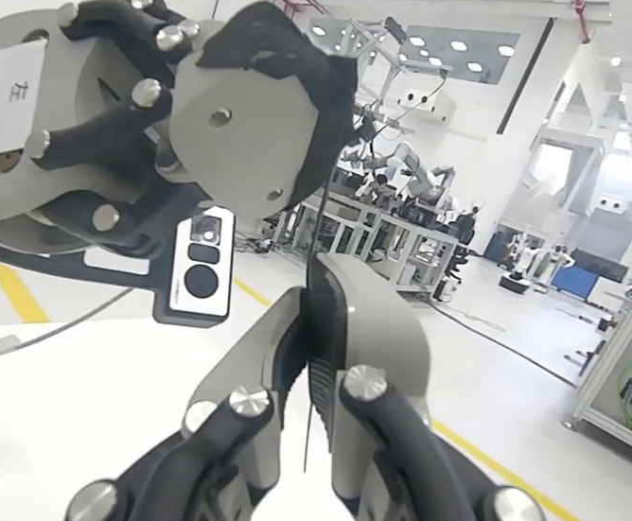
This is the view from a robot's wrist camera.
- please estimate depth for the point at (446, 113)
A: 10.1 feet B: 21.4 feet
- B: 21.4 feet
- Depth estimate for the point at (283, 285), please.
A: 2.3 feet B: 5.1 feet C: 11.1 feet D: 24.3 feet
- C: 11.1 feet
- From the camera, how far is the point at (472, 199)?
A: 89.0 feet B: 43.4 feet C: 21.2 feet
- C: 21.2 feet
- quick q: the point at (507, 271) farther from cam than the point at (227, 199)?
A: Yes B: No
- A: Yes
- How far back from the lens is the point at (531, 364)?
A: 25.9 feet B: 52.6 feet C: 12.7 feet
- C: 12.7 feet
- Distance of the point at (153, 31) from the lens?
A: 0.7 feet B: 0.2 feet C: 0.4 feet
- C: 0.4 feet
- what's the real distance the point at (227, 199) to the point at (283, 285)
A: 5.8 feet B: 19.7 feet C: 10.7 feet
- C: 10.7 feet
